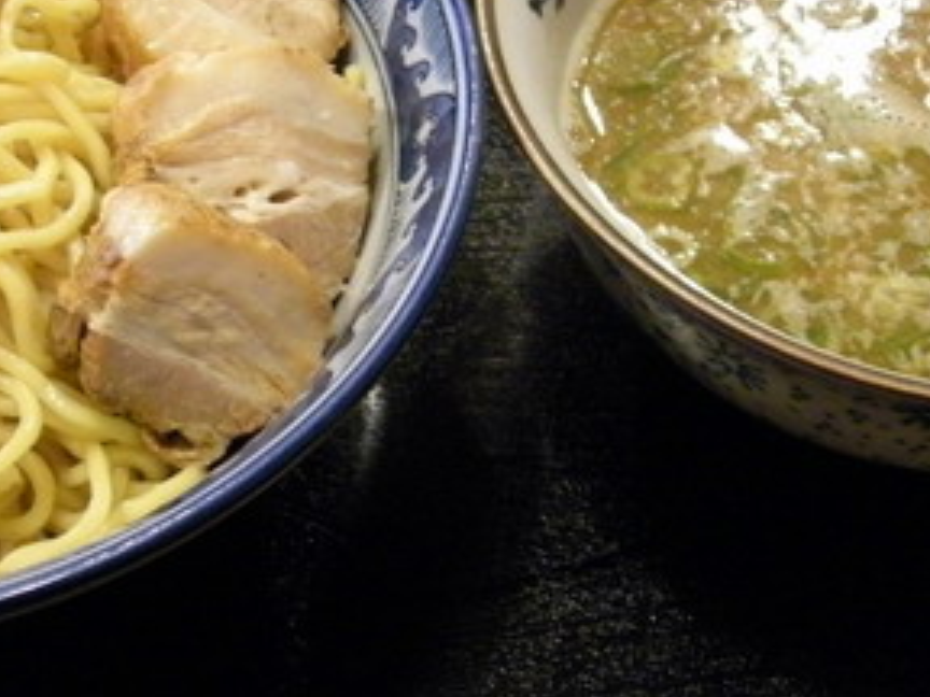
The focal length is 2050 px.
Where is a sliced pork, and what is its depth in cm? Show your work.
Location: (188, 321)
Opposite edges: (88, 243), (295, 398)
Span in the image = √((295 − 88)² + (398 − 243)²) = 259 px
Physical span ≈ 4.7 cm
Distance from the camera = focal length × physical span / span in the image = 2050 × 4.7 / 259 = 37.2 cm
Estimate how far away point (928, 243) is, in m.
0.386
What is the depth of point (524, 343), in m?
0.422
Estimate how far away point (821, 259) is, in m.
0.385
